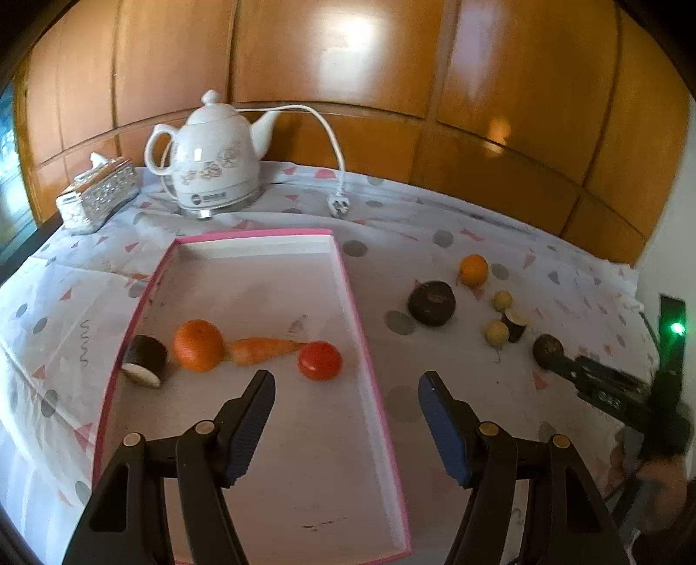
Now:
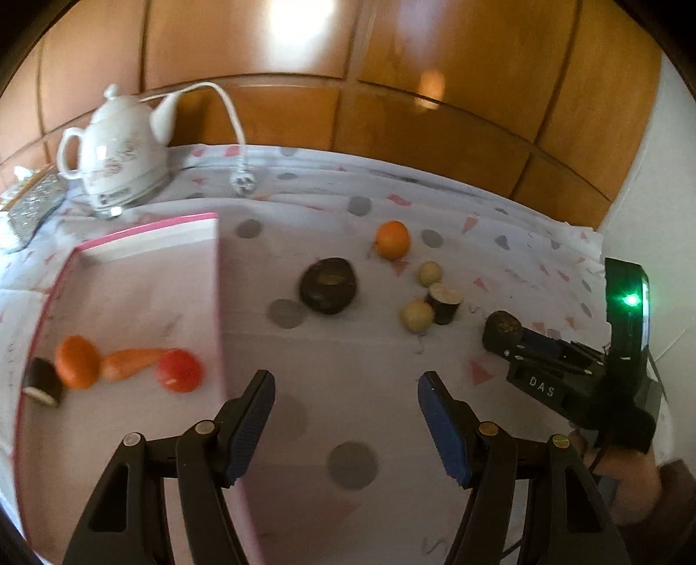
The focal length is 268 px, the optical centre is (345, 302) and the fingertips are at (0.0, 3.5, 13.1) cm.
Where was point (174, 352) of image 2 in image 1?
[318, 343]
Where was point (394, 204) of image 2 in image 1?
[470, 239]
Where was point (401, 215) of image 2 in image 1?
[477, 250]
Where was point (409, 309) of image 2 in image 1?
[492, 327]
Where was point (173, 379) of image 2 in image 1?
[313, 367]
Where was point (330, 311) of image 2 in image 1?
[435, 324]
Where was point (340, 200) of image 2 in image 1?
[425, 231]
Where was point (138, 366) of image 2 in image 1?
[272, 354]
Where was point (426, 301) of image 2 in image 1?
[503, 322]
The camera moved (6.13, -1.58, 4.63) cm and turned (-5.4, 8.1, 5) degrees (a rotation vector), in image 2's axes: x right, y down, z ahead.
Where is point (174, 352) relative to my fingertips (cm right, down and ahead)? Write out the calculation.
Match in image 1: (318, 343)
Lens distortion: too large to triangulate
Depth ≈ 13.8 cm
Right of the camera ≈ -10.5 cm
Down from the camera ≈ 3.1 cm
Offset = (right, down, depth) - fingertips = (-10.5, 3.1, 13.8) - (0.0, 3.5, 13.1) = (-10.5, -0.4, 0.7) cm
Would the fingertips close on that exact spot? no
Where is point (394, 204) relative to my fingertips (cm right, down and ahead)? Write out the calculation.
Match in image 1: (470, 239)
Lens distortion: too large to triangulate
Depth ≈ 32.0 cm
Right of the camera ≈ 6.3 cm
Down from the camera ≈ -12.5 cm
Offset = (right, down, depth) - fingertips = (6.3, -12.5, 32.0) - (0.0, 3.5, 13.1) = (6.3, -16.0, 18.9) cm
Would the fingertips close on that exact spot? no
